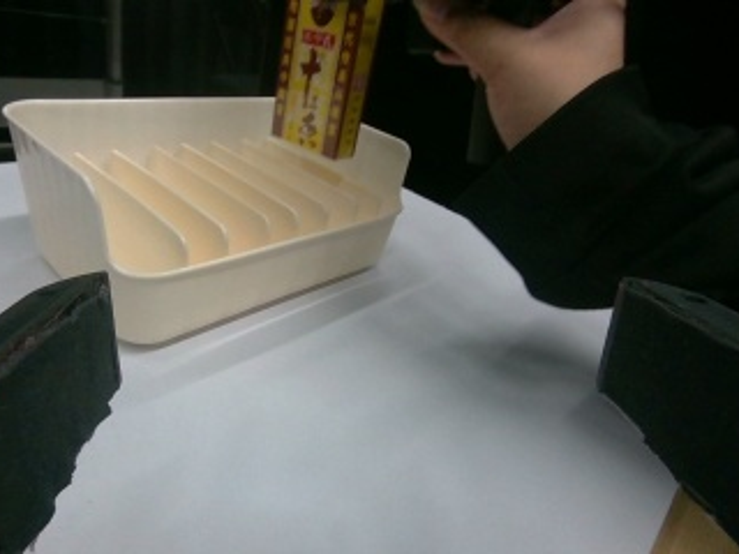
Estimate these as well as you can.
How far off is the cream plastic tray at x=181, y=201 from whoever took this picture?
27.9 centimetres
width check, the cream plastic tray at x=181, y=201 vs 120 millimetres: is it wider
Yes
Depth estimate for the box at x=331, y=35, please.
31.0 centimetres
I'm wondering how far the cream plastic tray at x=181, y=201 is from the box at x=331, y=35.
14.1 centimetres
